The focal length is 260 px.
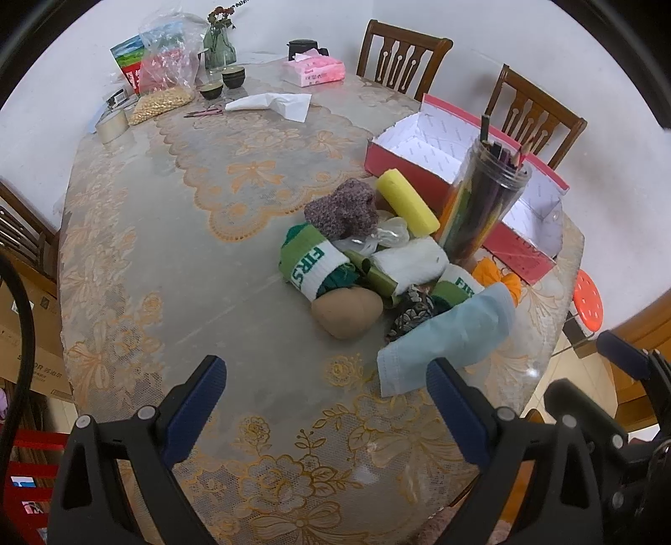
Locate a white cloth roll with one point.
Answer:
(411, 260)

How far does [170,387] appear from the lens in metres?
0.186

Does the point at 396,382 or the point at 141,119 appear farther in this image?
the point at 141,119

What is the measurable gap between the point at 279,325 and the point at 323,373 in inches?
2.21

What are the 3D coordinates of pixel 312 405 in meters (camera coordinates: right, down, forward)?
(-0.010, 0.095, 0.190)

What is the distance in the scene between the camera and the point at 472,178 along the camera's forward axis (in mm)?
171

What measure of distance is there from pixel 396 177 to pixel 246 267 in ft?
0.537

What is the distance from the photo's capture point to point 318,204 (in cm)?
23.2

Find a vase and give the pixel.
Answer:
[218, 46]

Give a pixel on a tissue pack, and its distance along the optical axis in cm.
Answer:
(314, 71), 45.8 cm

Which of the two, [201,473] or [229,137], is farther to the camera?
[229,137]

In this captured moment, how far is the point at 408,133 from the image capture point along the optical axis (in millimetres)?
357

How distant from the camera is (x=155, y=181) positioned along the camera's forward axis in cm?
31.0

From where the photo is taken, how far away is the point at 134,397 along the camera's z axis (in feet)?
0.580

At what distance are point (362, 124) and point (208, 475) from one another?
535 millimetres

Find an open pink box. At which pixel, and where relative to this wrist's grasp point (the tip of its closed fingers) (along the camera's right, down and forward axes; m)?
(461, 167), offset (0.124, -0.143, 0.061)

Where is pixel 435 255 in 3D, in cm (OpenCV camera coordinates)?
(11.0, -3.0, 23.7)

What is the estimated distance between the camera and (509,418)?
2.38 inches

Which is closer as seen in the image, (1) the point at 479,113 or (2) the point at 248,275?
(2) the point at 248,275

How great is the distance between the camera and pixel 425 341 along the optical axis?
16.9cm

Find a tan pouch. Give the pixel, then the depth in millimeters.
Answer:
(348, 312), 192 millimeters

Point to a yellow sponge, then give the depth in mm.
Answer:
(406,201), 203 mm

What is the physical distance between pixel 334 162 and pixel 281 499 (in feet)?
1.273
